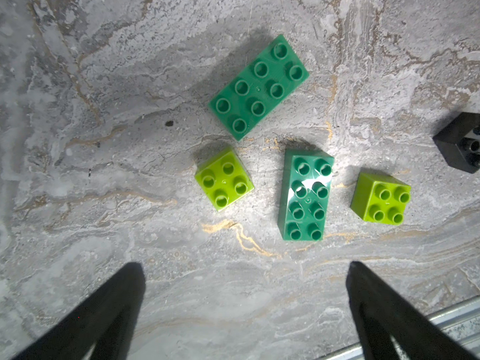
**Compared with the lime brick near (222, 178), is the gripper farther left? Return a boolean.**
false

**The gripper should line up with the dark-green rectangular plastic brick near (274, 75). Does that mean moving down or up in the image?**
up

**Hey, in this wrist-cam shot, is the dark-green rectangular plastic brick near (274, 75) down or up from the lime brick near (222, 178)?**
up

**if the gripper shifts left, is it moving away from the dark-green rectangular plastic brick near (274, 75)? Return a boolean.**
true

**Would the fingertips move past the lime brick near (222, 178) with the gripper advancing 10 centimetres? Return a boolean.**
true

